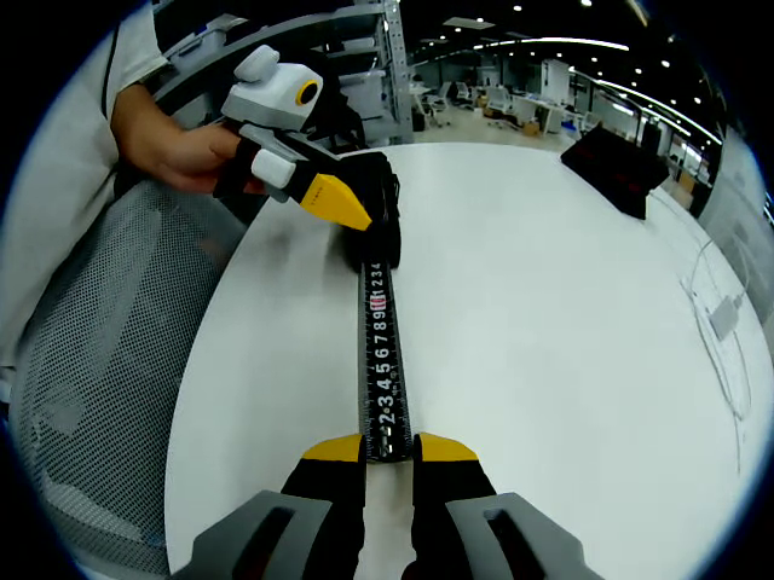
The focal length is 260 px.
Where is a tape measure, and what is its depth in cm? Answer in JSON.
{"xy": [385, 428], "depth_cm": 11.2}
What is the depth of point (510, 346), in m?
0.157
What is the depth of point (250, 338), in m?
0.179
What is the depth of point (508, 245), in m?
0.218
